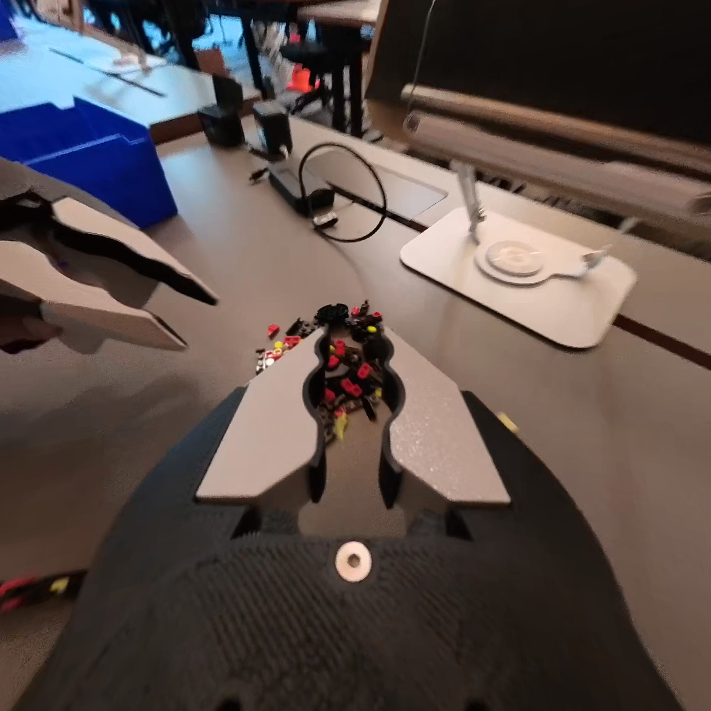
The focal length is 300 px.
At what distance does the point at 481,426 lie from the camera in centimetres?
8.1

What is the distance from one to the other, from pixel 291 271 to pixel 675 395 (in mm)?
380

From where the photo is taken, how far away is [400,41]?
230 millimetres

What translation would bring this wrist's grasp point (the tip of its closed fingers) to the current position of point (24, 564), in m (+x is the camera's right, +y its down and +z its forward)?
(-0.205, 0.144, 0.032)

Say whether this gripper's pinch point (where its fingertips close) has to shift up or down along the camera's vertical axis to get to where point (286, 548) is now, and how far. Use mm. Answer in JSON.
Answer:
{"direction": "down", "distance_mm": 48}

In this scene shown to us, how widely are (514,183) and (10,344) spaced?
6.148 feet

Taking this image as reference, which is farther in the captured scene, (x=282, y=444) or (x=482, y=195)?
(x=482, y=195)

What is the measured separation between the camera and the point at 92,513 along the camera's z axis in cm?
20.1

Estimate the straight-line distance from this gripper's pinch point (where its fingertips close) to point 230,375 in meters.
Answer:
0.16

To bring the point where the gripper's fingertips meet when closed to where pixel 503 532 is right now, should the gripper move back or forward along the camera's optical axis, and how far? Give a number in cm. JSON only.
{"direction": "back", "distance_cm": 9.5}

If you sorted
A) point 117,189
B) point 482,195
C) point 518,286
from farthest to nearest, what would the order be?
1. point 482,195
2. point 117,189
3. point 518,286

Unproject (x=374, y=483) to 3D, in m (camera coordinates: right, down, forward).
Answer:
(0.013, 0.090, 0.211)

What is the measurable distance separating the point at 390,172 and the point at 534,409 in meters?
0.44

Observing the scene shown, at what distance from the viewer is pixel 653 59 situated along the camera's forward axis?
0.16 metres

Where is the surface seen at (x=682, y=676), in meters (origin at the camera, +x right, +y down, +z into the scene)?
(0.167, 0.164, 0.153)

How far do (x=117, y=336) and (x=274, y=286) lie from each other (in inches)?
7.50

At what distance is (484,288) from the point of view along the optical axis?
0.32 metres

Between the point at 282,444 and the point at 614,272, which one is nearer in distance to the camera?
the point at 282,444

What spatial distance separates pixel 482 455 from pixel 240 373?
23.6cm

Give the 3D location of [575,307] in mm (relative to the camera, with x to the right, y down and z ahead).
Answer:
(224, -49, 304)

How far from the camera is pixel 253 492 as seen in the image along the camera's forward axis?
6.4cm

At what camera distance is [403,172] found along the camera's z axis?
49.7cm

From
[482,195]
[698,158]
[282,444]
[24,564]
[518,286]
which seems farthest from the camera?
[482,195]

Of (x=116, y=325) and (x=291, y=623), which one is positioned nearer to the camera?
(x=291, y=623)

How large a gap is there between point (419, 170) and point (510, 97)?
333mm

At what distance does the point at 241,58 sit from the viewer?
13.698 ft

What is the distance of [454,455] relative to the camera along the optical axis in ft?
0.24
